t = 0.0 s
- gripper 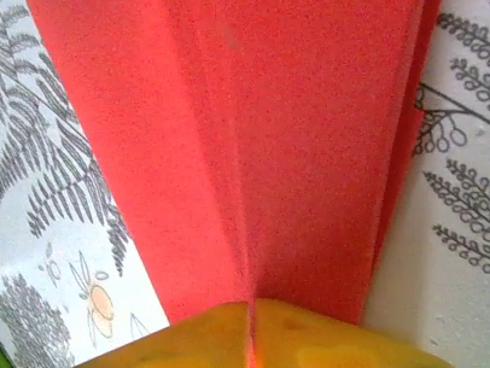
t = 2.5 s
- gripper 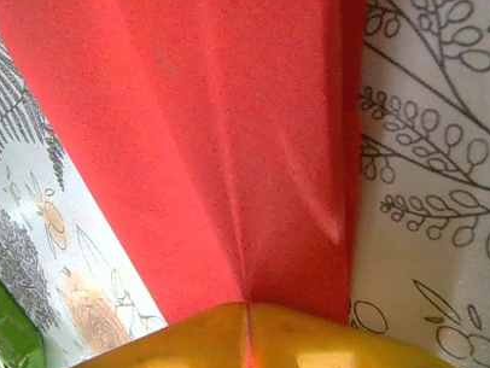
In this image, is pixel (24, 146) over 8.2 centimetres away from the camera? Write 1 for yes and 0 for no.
1

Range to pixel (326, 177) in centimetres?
6.8

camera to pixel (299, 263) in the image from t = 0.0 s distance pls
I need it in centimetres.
8.2

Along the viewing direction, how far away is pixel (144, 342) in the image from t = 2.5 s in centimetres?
7.6

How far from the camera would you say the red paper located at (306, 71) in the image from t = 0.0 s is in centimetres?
6.7

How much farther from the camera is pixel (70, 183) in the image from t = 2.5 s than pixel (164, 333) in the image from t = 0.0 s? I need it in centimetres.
5.0

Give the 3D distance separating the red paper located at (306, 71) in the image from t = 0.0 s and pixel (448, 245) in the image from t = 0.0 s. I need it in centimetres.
3.2

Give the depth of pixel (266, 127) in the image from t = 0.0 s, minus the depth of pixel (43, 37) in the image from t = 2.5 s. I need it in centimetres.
-2.8

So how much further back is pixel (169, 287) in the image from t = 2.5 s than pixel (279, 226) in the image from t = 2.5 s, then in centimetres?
3.5

